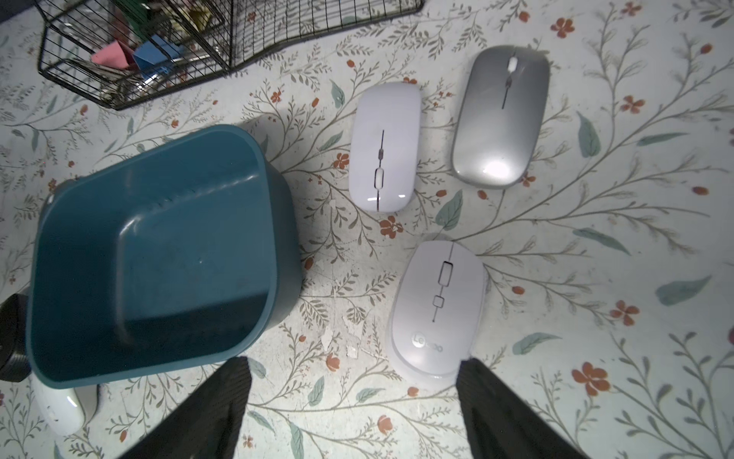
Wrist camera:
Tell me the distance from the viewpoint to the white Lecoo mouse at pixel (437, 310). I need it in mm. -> 176 millimetres
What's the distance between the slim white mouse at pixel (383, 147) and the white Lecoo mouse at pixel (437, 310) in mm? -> 124 millimetres
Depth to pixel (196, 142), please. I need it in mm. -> 212 millimetres
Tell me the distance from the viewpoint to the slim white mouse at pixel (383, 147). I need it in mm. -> 212 millimetres
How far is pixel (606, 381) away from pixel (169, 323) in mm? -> 367 millimetres
